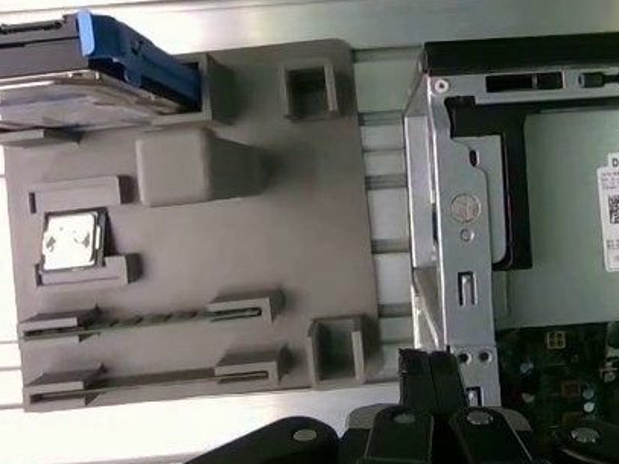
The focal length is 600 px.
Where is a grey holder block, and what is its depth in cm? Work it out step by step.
Position in the image: (187, 165)
Endpoints: (195, 128), (203, 200)
Size in pixels = √((203 − 195)² + (200 − 128)²) = 72 px
Physical size ≈ 2.8 cm
Depth = focal length × physical size ÷ size in pixels = 600 × 2.8 ÷ 72 = 23.3 cm
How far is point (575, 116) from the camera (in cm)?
21.6
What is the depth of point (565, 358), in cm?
35.0
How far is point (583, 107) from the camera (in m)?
0.216
